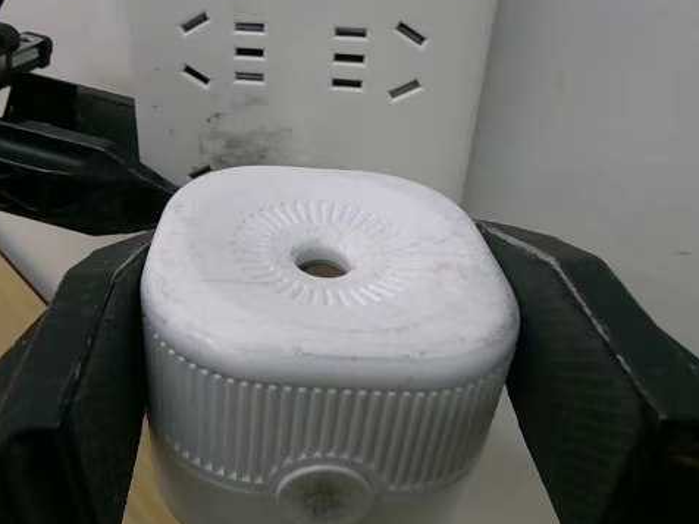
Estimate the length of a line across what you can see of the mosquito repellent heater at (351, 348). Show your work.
Physical span ~ 4.9 cm
Opposite edges: (146, 348), (514, 348)
Span in pixels = 514 - 146 = 368 px
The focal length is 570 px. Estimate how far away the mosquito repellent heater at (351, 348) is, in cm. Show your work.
Depth = focal length * physical span / span in pixels = 570 * 4.9 / 368 = 7.6 cm
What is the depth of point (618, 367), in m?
0.062
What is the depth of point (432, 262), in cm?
8.5
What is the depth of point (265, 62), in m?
0.126
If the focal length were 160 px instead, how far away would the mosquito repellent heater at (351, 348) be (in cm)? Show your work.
Depth = focal length * physical span / span in pixels = 160 * 4.9 / 368 = 2.1 cm
